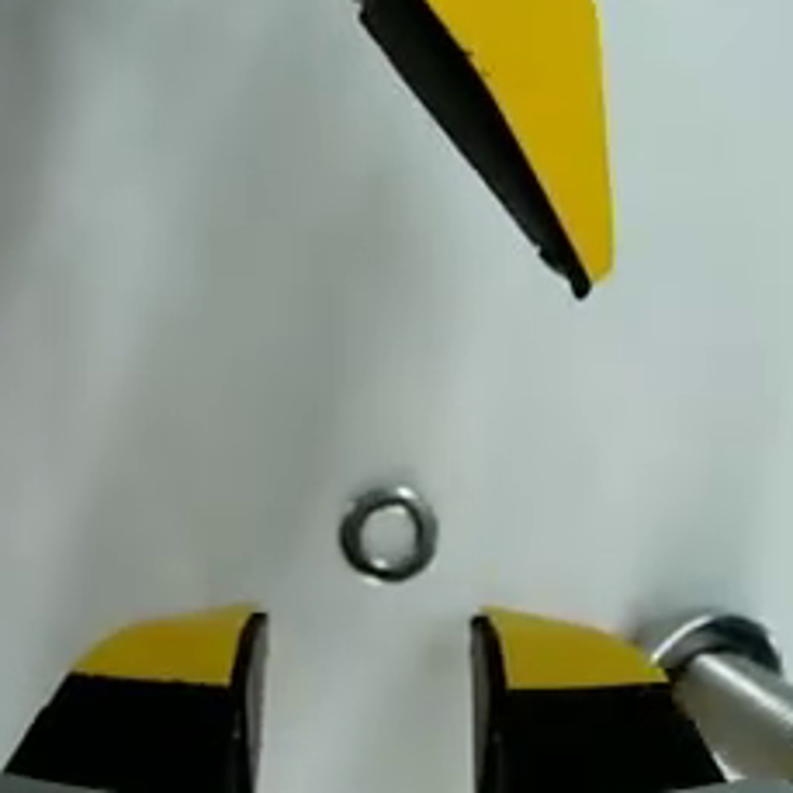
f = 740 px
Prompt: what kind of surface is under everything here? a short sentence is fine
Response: it's a smooth, plain surface that looks pale grey or white.

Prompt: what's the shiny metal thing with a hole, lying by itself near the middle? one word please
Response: ring

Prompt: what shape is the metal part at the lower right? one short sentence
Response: it's a cylindrical rod with a wider round end.

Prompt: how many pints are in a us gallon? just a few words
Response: eight pints

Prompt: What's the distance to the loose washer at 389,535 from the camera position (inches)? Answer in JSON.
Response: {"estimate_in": 5.5}

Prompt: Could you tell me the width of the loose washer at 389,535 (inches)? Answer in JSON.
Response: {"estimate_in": 0.7}

